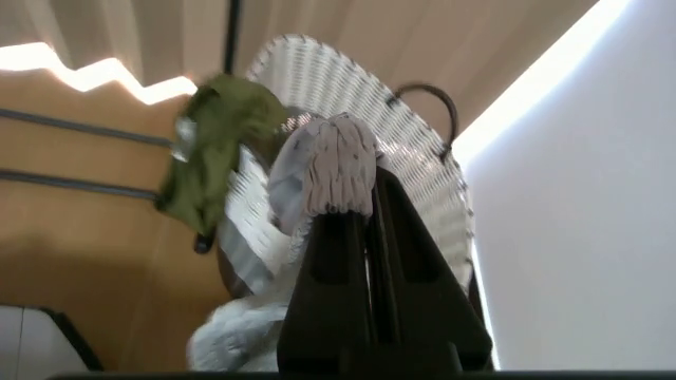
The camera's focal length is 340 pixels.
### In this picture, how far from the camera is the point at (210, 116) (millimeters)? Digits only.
373

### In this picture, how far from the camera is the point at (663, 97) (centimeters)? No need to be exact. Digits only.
60

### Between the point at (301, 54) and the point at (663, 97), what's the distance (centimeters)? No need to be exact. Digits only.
64

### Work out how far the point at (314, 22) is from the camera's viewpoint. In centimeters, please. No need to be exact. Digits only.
77

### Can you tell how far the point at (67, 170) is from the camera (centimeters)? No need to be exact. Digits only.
69

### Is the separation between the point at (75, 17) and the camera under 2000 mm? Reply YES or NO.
YES

